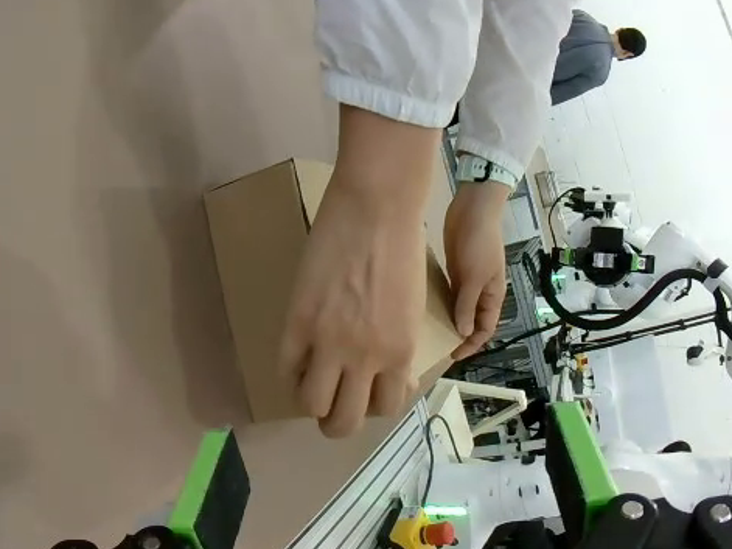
Tell me the distance from the viewpoint to the surface at <195, 195>. Answer: 0.411 metres.
Relative to the camera, is the surface at <505, 439> farther off than the surface at <589, 235>? Answer yes or no. Answer: Yes.
distance from camera to the surface at <529, 428>? Answer: 2.725 metres.
How far does the surface at <11, 282> lie from the point of view of this shot? Answer: 0.257 metres.
Distance of the surface at <199, 282> from the lens? Answer: 0.397 metres.
